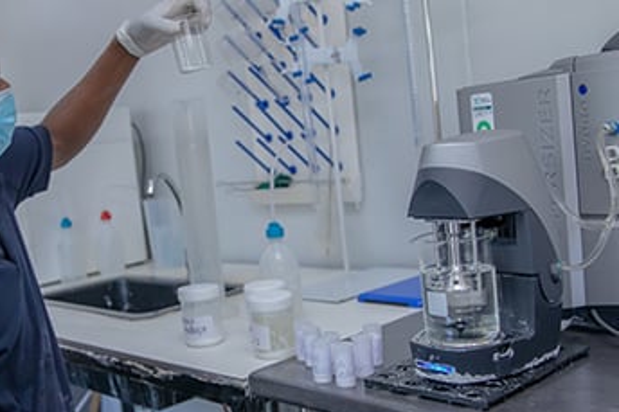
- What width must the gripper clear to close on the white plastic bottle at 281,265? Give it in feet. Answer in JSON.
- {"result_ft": 0.2}
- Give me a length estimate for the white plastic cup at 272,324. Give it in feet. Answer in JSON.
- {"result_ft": 0.3}
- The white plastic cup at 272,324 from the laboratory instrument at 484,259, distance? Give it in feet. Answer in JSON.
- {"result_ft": 1.1}
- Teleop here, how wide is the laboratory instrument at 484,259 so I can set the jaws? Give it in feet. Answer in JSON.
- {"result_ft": 0.6}
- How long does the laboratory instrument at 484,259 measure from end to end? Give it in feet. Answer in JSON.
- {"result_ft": 1.1}
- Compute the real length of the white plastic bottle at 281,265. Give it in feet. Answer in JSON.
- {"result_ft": 0.6}
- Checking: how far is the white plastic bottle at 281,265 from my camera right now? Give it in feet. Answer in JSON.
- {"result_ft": 6.9}
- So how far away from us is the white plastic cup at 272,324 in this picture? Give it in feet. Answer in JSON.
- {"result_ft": 6.0}
